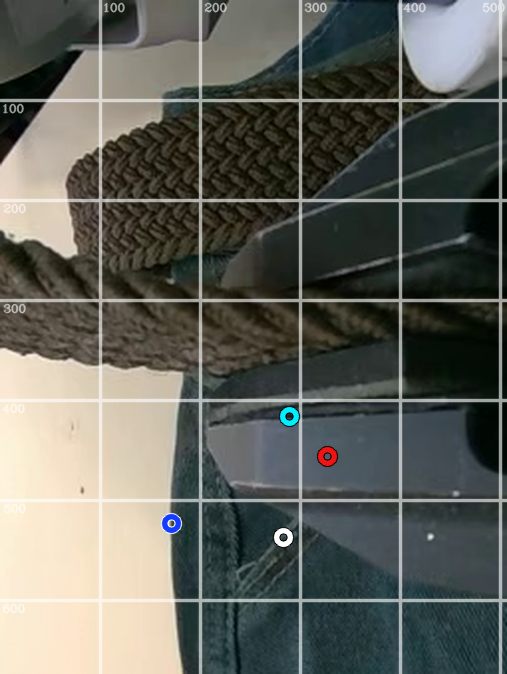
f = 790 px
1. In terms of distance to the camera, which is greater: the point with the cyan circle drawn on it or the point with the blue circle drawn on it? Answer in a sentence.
The more distant is the point with the blue circle drawn on it.
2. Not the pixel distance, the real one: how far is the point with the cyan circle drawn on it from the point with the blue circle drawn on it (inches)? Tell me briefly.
7.7 inches
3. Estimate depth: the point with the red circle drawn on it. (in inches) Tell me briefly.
Maybe 2.5 inches.
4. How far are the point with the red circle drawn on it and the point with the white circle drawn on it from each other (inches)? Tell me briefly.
roughly 6.7 inches
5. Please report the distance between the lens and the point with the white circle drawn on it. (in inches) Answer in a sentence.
It's 8.9 inches away.
